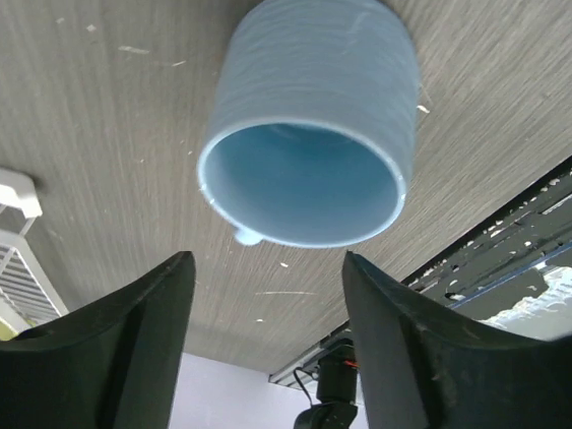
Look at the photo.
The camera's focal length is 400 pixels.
Please determine how far apart the mug at pixel (304, 118) and point (192, 20) are. Tell me briefly.

Roughly 11.4 centimeters in a straight line.

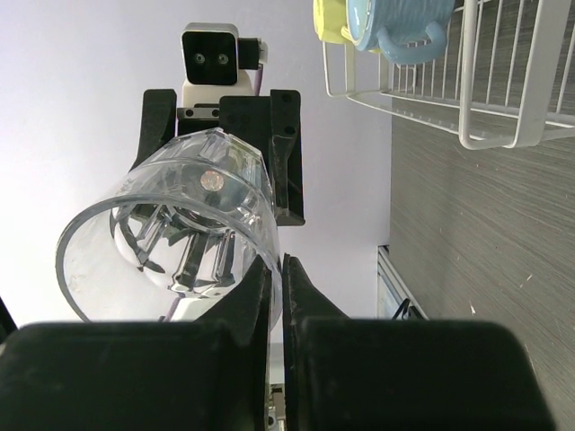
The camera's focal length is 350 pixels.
Please determine how far apart the yellow mug at pixel (328, 18) and the light blue mug at pixel (395, 22) are. Tell me briefly.

Roughly 13.0 centimeters in a straight line.

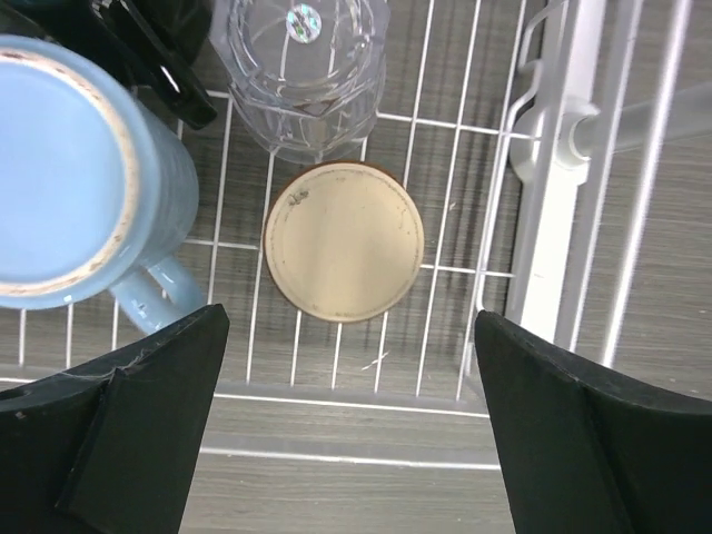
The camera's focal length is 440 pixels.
Please determine how far apart the upside-down light blue mug at pixel (67, 167) and the black mug at pixel (145, 45) are. Tell me briefly.

Roughly 6.0 centimeters in a straight line.

